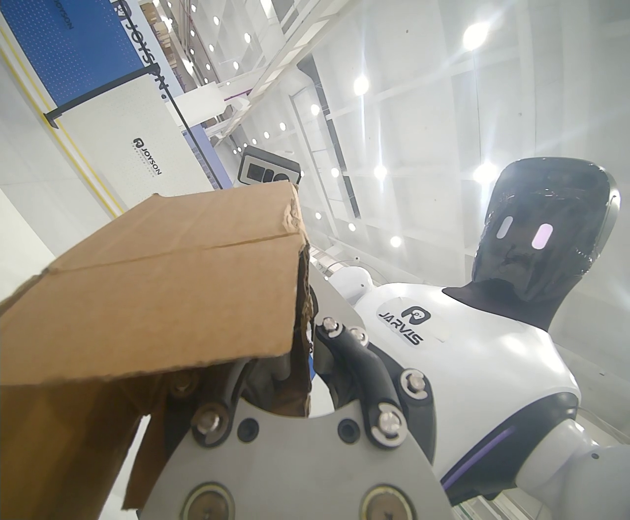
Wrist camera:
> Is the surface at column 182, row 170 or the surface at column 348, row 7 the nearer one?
The surface at column 182, row 170.
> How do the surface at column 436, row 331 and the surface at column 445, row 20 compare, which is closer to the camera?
The surface at column 436, row 331.
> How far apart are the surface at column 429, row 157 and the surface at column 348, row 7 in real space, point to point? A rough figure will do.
2.7 m.
